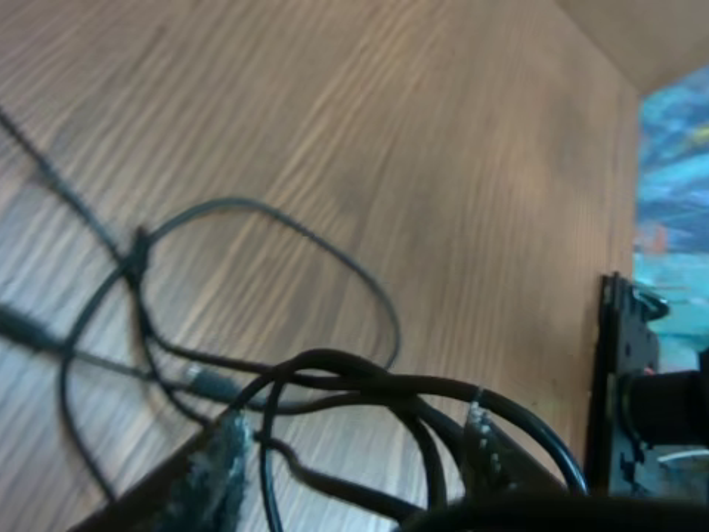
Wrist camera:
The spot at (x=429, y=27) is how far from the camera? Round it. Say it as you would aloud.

Fifty-one centimetres.

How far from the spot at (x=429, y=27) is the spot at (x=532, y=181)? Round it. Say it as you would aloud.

Twenty centimetres.

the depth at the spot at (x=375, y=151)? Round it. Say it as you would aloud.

Forty-one centimetres.

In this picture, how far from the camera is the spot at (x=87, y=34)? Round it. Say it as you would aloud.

Thirty-one centimetres.

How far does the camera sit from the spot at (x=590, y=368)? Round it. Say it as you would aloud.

Forty-eight centimetres.

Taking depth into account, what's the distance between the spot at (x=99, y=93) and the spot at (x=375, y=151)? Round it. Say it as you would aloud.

Twenty-one centimetres.

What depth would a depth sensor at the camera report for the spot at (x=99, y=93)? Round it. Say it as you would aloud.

Thirty centimetres.

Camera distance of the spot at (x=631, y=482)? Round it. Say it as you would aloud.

Forty-one centimetres.

